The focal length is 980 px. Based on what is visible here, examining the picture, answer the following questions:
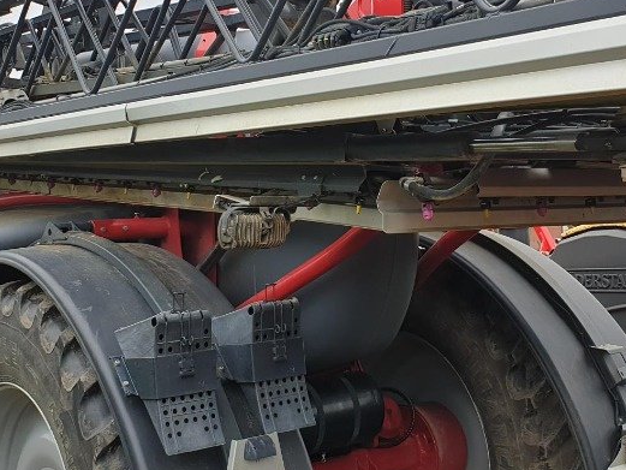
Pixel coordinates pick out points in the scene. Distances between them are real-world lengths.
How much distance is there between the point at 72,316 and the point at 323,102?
1.01m

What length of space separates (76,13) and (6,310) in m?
1.46

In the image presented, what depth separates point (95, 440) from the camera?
2.58m

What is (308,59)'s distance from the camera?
226cm

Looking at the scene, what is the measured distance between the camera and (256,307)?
8.48 feet

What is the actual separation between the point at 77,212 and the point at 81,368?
1.46 meters

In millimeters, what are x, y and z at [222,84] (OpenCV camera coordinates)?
(-235, -392, 2546)

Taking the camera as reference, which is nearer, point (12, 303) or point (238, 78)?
point (238, 78)

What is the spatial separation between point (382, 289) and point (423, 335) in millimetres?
677

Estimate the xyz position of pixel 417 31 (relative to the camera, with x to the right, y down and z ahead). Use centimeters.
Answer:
(22, -43, 202)

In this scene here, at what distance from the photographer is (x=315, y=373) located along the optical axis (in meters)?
3.49

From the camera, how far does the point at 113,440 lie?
257 centimetres

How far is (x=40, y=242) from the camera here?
3.45m

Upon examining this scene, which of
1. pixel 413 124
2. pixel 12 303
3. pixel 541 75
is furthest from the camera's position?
pixel 12 303

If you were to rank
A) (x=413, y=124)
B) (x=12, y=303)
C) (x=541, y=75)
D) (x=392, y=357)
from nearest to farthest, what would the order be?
(x=541, y=75)
(x=413, y=124)
(x=12, y=303)
(x=392, y=357)

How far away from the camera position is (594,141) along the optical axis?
2140 millimetres

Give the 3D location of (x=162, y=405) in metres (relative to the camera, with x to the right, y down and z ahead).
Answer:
(-0.38, 0.43, 2.51)

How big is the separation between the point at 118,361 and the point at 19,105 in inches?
67.4

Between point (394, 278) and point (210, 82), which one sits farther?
point (394, 278)

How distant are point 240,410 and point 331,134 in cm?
76

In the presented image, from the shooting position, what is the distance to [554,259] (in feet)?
19.2

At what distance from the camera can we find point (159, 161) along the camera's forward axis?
3258mm

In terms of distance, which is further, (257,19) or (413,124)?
(257,19)
